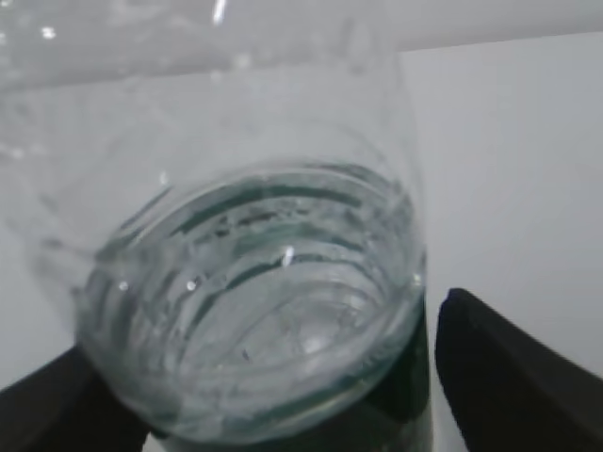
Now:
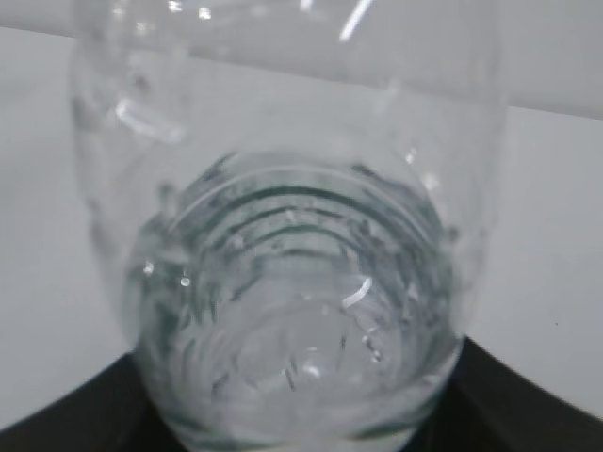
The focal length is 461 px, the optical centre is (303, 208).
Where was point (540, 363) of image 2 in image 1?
out of view
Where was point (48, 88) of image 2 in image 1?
out of view
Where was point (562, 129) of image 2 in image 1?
[577, 46]
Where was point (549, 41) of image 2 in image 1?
out of view
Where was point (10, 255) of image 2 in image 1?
out of view
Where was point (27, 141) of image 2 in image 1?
out of view
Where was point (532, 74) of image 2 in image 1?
out of view
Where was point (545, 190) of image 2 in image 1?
[588, 134]
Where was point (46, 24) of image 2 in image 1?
out of view
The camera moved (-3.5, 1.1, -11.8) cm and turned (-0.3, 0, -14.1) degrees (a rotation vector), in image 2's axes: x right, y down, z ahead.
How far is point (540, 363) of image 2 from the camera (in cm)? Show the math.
In image 1: out of view, so can't triangulate
Depth ≈ 23.4 cm
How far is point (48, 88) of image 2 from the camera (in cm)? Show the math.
In image 1: out of view, so can't triangulate
Depth ≈ 43.8 cm
